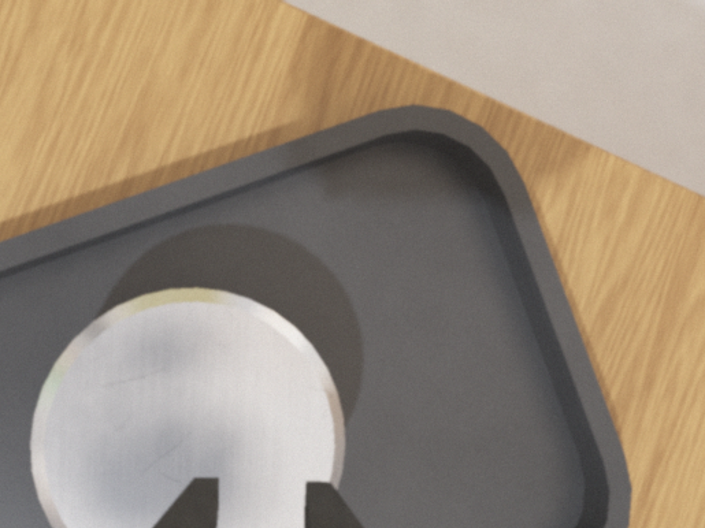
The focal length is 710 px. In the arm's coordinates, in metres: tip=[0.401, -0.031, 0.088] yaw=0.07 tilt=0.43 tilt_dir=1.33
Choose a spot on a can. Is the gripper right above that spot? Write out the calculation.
Can: pixel (185, 420)
Where the gripper would land: (227, 441)
Offset right in the image ≈ -0.012 m
Offset up in the image ≈ 0.006 m
Image right, in the arm's axes = (cos(yaw), sin(yaw)) = (cos(0.07), sin(0.07)) = (0.998, 0.070)
Image up, in the arm's axes = (-sin(yaw), cos(yaw)) = (-0.070, 0.998)
Move = offset right * image right + offset up * image up = -0.012 * (0.998, 0.070) + 0.006 * (-0.070, 0.998) = (-0.012, 0.005) m
New position = tip + move = (0.401, -0.031) + (-0.012, 0.005) = (0.389, -0.026) m
Distance to move = sqrt((-0.012)^2 + 0.005^2) = 0.013 m
Lined up (within 0.02 m)? 0.013 < 0.02, so yes
